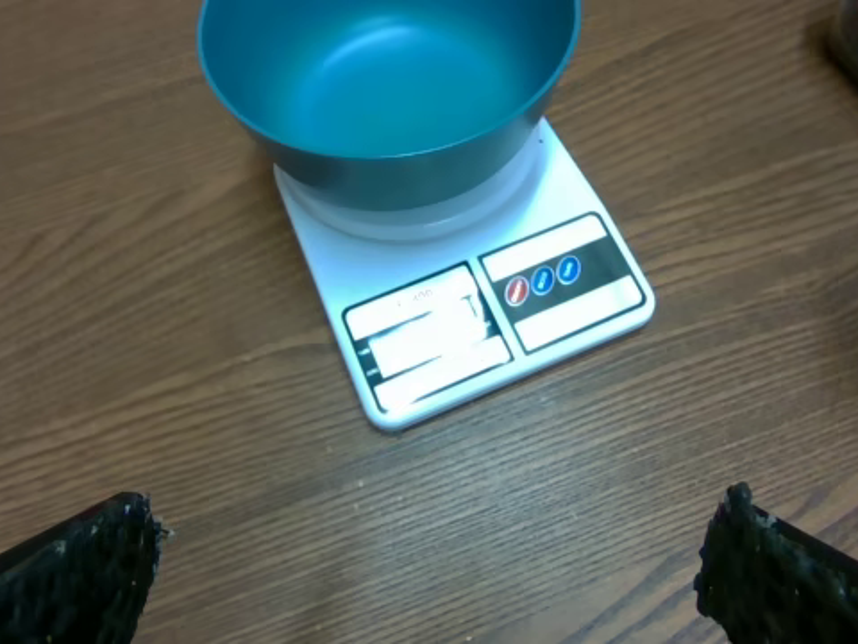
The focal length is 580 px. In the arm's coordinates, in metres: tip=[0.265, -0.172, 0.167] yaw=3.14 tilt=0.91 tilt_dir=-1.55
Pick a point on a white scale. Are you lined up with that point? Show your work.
White scale: pixel (479, 285)
Going straight down, the gripper lands at: (448, 578)
Offset right in the picture ≈ 0.016 m
Offset up in the picture ≈ 0.133 m
Picture right, in the arm's axes = (cos(yaw), sin(yaw)) = (cos(3.14), sin(3.14)) = (-1.000, 0.002)
Picture up, in the arm's axes = (-sin(yaw), cos(yaw)) = (-0.002, -1.000)
Move = offset right · picture right + offset up · picture up = 0.016 · (-1.000, 0.002) + 0.133 · (-0.002, -1.000) = (-0.016, -0.133) m
Target = tip + move = (0.265, -0.172) + (-0.016, -0.133) = (0.249, -0.305) m
Distance to move = √((-0.016)² + (-0.133)²) = 0.134 m
Lined up (within 0.02 m)? 0.134 ≥ 0.02, so no
